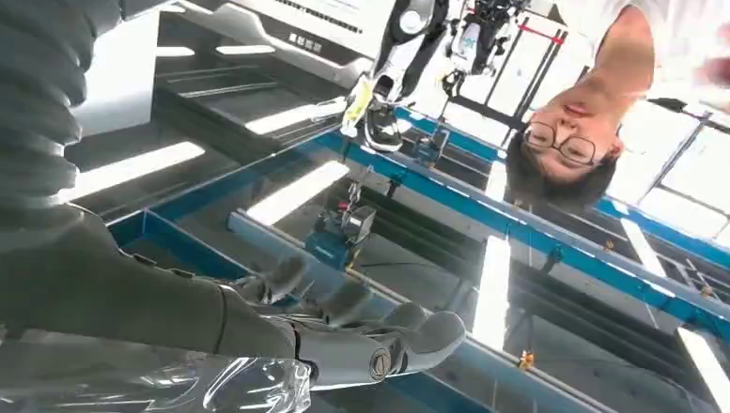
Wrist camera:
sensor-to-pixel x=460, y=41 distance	3.96 meters
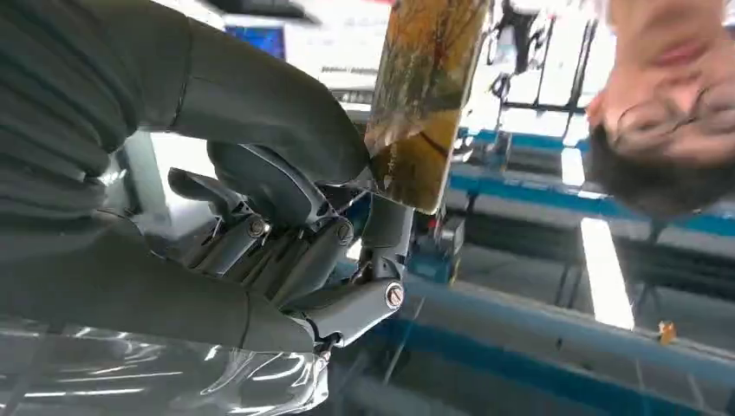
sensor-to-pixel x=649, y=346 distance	2.04 meters
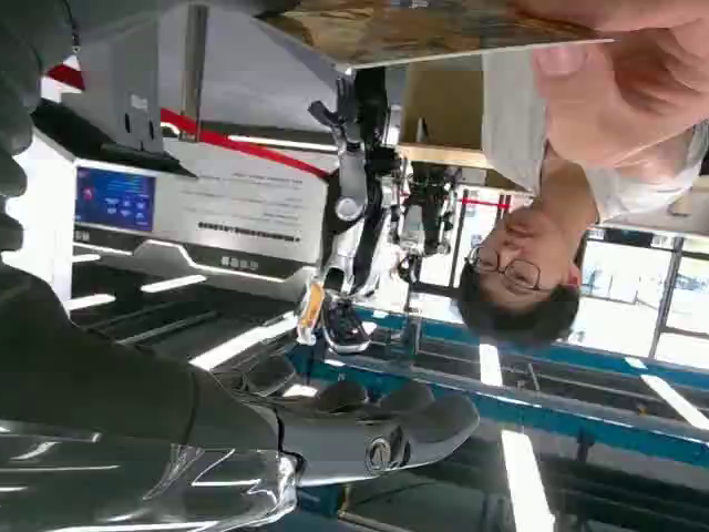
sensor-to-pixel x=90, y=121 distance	1.22 meters
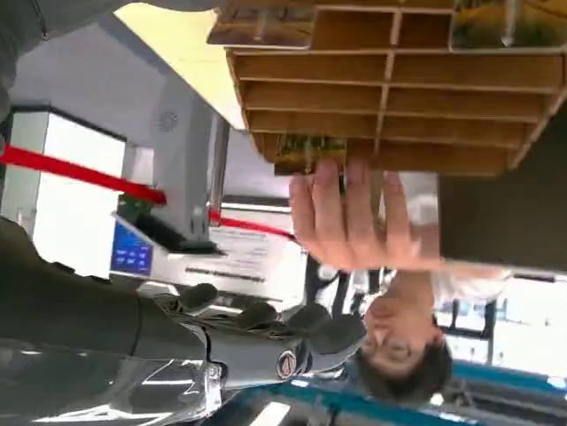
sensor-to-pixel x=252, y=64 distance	0.27 meters
